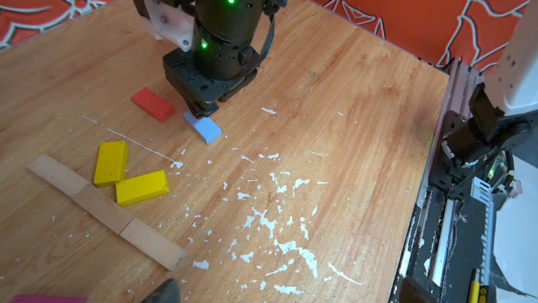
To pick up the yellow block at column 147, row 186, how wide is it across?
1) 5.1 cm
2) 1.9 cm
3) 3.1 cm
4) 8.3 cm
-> 3
